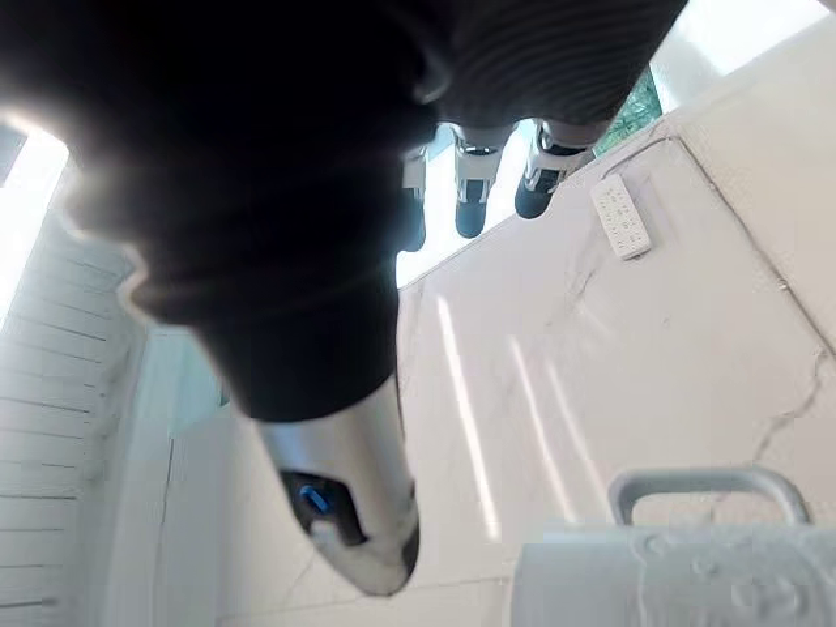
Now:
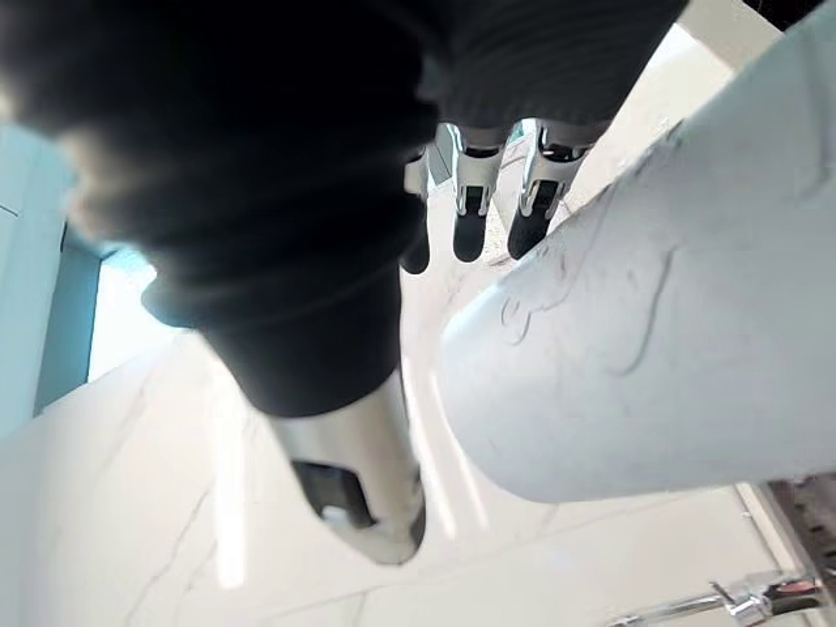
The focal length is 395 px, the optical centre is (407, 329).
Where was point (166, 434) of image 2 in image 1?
hidden
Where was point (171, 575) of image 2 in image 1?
hidden
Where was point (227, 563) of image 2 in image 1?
hidden
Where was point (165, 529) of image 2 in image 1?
hidden
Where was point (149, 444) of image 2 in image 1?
hidden
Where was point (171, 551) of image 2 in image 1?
hidden
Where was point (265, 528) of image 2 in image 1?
hidden
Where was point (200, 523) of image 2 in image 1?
hidden
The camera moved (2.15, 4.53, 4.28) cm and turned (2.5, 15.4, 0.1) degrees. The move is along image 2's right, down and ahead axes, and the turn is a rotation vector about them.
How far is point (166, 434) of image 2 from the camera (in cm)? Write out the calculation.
In image 1: hidden, so can't triangulate
Depth: about 104.8 cm
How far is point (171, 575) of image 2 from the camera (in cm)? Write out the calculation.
In image 1: hidden, so can't triangulate
Depth: about 89.8 cm
